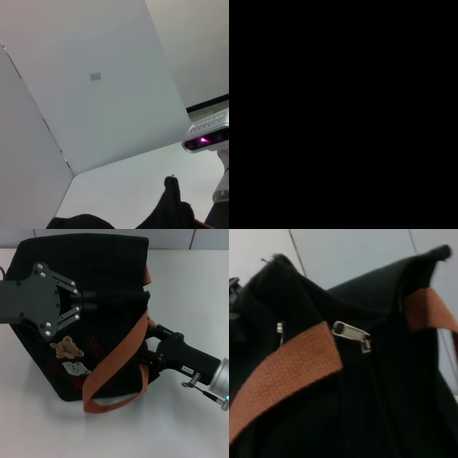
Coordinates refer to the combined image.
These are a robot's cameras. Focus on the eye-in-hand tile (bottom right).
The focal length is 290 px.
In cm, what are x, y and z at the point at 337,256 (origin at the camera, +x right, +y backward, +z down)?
(-1.5, -75.0, -22.3)

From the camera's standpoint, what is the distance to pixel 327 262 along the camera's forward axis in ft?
2.60

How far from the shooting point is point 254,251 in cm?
80.5

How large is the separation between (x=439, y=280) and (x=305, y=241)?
44.1cm

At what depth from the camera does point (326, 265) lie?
0.80 metres

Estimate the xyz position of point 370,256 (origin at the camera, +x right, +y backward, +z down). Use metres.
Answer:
(0.062, -0.660, -0.198)

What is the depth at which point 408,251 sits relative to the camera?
1.891ft

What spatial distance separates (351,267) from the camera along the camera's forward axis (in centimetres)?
72.2

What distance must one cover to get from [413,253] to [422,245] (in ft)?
0.09

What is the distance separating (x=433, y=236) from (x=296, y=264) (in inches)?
17.94

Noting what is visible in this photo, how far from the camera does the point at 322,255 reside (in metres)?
0.80

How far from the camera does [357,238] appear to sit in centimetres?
67.2

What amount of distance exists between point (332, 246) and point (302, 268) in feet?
0.52

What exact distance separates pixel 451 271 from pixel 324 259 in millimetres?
386

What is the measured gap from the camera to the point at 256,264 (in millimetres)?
806

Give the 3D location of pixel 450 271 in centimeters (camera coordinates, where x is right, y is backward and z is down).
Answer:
(19.5, -52.1, -13.1)

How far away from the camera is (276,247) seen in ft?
2.75
